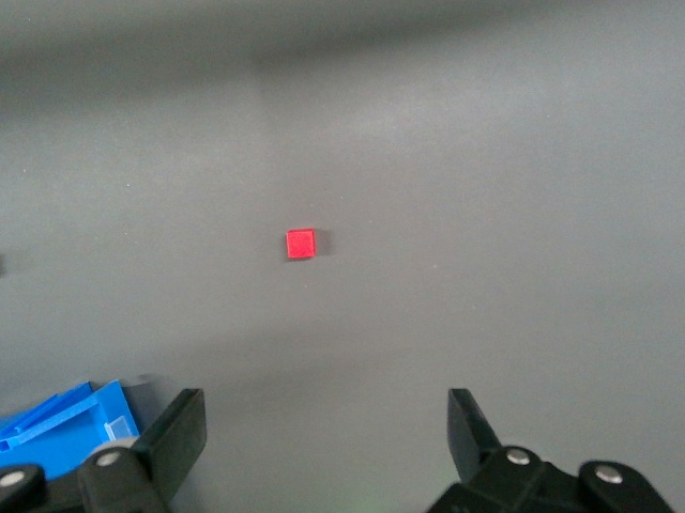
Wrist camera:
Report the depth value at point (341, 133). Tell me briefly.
Close to 57.5 centimetres.
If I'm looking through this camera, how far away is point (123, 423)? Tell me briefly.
Its depth is about 58.7 centimetres.
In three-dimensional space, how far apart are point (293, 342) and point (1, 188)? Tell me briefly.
Close to 47.4 centimetres.
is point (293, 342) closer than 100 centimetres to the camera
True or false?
True.
